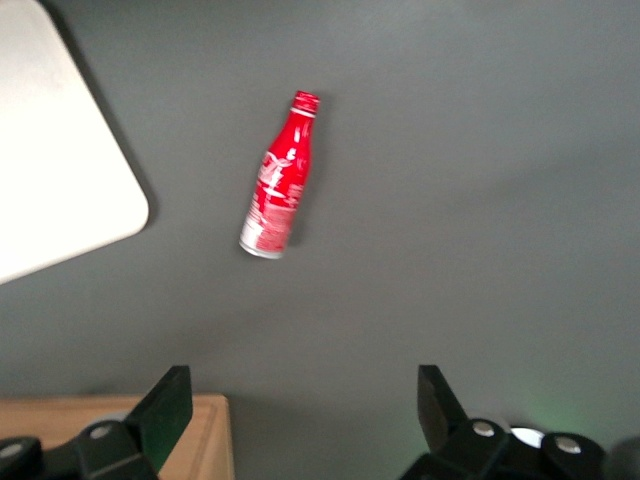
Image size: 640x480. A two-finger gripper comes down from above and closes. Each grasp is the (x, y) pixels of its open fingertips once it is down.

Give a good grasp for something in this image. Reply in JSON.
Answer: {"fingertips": [[252, 166], [312, 185]]}

